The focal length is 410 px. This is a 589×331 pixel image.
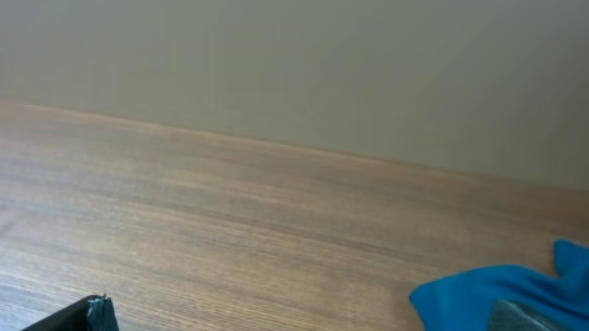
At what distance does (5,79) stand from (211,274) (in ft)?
2.020

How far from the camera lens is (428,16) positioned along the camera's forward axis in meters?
0.512

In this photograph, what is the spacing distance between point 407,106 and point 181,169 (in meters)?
0.323

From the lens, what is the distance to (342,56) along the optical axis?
562 mm

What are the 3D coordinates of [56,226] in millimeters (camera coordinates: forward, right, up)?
(421, -245, -63)

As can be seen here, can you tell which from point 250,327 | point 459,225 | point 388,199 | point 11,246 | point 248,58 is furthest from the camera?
point 248,58

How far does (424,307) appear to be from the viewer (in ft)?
1.120

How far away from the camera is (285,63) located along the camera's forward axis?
0.586m

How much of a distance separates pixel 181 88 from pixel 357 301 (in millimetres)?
445

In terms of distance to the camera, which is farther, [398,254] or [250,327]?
[398,254]

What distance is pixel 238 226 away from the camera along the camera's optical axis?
0.440 meters

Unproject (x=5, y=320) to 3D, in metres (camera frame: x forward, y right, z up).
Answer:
(0.313, -0.222, -0.120)

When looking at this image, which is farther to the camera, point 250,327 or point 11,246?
point 11,246

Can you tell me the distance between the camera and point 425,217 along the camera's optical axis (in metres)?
0.478

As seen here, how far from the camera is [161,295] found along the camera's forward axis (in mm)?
346

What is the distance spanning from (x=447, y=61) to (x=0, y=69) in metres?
0.743

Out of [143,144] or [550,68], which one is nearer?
[550,68]

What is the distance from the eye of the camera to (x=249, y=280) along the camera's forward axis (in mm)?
368

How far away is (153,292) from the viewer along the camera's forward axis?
347 millimetres

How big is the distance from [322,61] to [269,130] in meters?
0.138

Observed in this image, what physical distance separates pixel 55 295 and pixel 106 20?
1.465ft

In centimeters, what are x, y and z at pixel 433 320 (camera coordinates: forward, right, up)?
(33.1, 11.5, -12.8)

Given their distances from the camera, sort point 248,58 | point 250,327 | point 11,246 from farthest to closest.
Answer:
point 248,58 > point 11,246 > point 250,327
